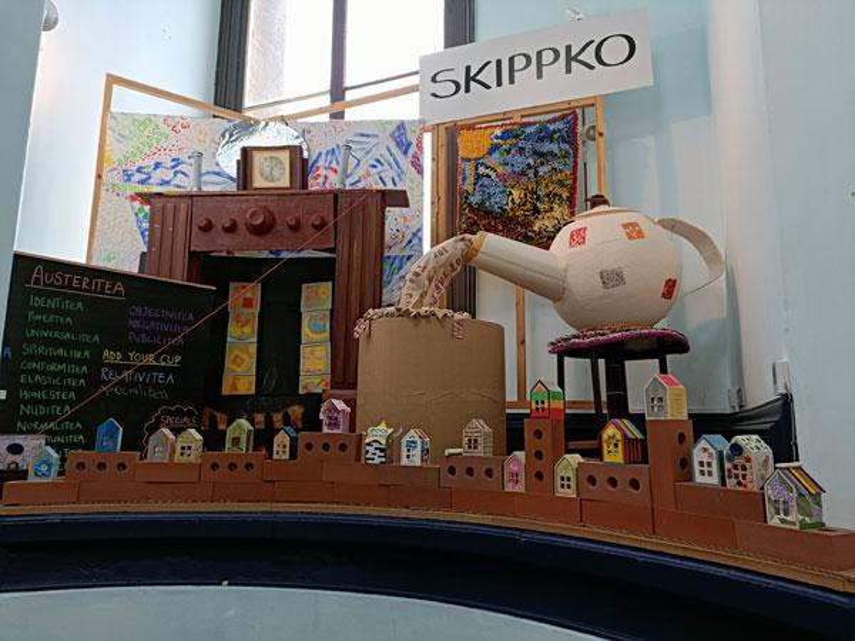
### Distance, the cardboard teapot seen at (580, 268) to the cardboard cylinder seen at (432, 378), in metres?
0.671 m.

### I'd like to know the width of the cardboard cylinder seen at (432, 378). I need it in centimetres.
36.7 cm.

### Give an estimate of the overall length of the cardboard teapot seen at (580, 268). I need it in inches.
36.3 in.

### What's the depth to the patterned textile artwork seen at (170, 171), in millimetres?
4019 mm.

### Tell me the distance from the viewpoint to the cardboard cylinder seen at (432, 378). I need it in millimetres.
2396 mm.

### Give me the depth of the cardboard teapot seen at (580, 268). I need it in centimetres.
280.9 cm.

